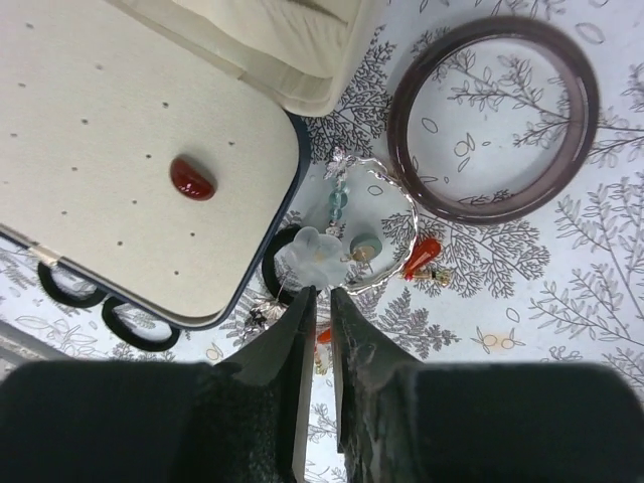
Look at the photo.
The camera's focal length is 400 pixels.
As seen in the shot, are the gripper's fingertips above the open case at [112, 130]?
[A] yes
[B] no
[B]
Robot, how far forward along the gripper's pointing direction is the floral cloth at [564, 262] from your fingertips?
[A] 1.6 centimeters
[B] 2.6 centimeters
[B]
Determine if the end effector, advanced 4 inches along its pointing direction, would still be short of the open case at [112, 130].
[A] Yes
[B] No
[B]
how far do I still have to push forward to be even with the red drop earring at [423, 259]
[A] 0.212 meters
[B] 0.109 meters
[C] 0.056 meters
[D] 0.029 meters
[D]
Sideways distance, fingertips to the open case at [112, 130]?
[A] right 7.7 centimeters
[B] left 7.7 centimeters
[B]
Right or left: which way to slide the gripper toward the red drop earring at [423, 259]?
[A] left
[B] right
[B]
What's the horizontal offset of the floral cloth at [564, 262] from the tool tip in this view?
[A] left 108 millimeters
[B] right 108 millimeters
[B]
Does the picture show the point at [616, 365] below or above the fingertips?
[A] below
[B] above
[A]
